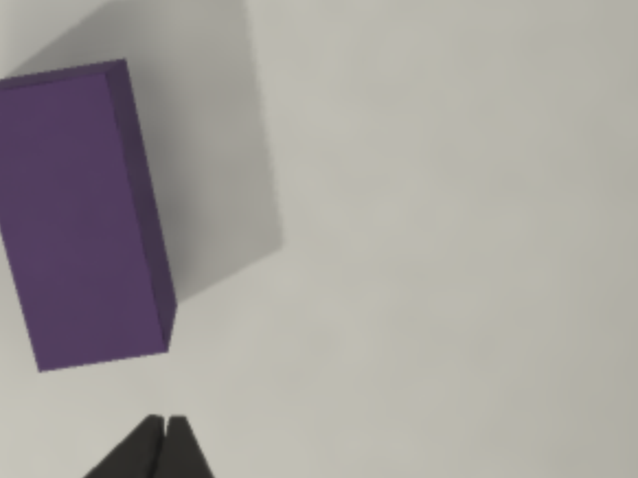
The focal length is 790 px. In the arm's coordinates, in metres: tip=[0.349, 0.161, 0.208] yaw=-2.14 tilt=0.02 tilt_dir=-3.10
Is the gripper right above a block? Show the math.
Block: pixel (77, 213)
Spot straight below the gripper: (207, 185)
Gap right in the picture ≈ -0.037 m
Gap up in the picture ≈ 0.000 m
Picture right, in the arm's axes = (cos(yaw), sin(yaw)) = (cos(-2.14), sin(-2.14)) = (-0.539, -0.842)
Picture up, in the arm's axes = (-sin(yaw), cos(yaw)) = (0.842, -0.539)
Move = gap right * picture right + gap up * picture up = -0.037 * (-0.539, -0.842) + 0.000 * (0.842, -0.539) = (0.020, 0.031) m
New position = tip + move = (0.349, 0.161) + (0.020, 0.031) = (0.369, 0.192) m
Distance to move = sqrt(0.020^2 + 0.031^2) = 0.037 m
Lined up (within 0.02 m)? 0.037 >= 0.02, so no
